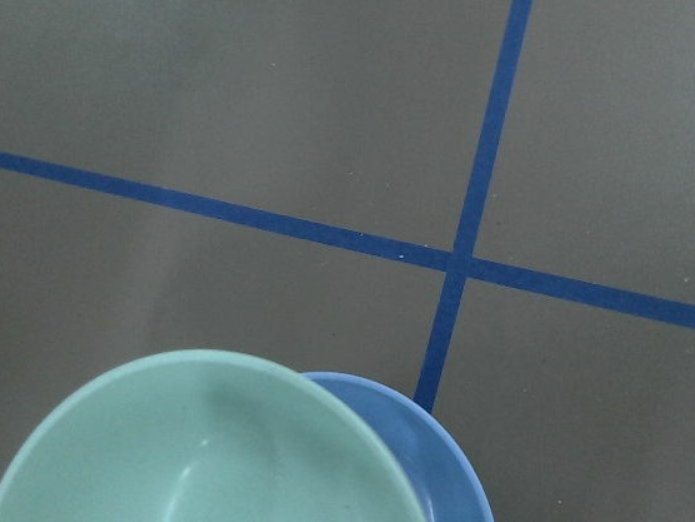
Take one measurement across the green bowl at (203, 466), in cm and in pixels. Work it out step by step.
Physical span ≈ 12.5 cm
Edge pixels: (10, 466), (399, 466)
Span in the image = 399 - 10 = 389 px
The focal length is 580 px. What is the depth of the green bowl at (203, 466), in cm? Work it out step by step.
Depth = focal length · physical span / span in the image = 580 · 12.5 / 389 = 18.6 cm
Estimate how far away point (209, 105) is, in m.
0.326
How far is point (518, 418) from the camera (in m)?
0.261
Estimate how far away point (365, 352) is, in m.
0.282
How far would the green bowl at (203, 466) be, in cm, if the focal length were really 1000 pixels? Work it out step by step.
Depth = focal length · physical span / span in the image = 1000 · 12.5 / 389 = 32.1 cm
